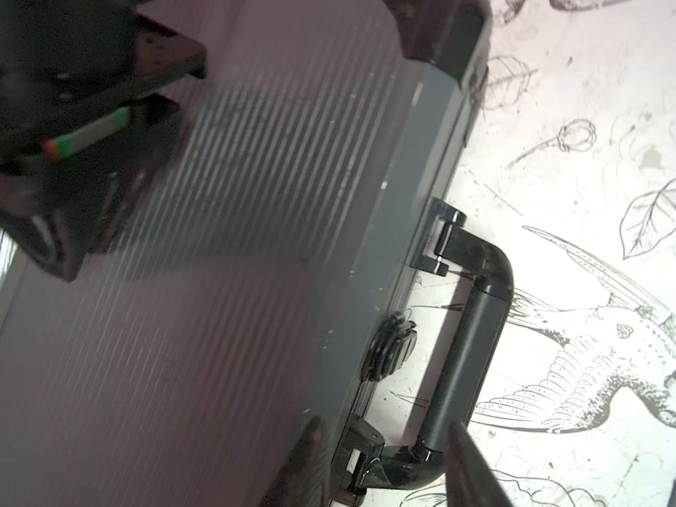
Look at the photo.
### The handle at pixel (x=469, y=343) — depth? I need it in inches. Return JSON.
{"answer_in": 7.8}

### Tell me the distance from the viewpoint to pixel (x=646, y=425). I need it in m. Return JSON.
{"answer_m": 0.181}

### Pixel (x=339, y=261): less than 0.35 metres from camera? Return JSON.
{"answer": true}

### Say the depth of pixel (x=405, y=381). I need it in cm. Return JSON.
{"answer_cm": 23.4}

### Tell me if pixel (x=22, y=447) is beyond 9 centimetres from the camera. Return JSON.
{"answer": true}

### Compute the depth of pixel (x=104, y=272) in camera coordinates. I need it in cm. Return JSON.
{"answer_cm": 19.8}

